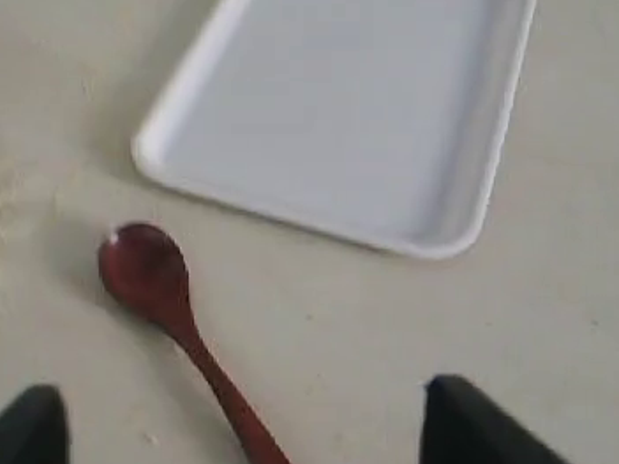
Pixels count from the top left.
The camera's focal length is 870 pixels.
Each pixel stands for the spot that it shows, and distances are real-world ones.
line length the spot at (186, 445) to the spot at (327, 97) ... 233mm
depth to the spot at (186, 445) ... 379mm
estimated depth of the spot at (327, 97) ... 521mm
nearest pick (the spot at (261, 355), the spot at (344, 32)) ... the spot at (261, 355)
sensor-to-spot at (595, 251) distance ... 465mm
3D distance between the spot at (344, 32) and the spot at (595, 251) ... 209mm
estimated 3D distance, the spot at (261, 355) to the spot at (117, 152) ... 152mm
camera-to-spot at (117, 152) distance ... 483mm
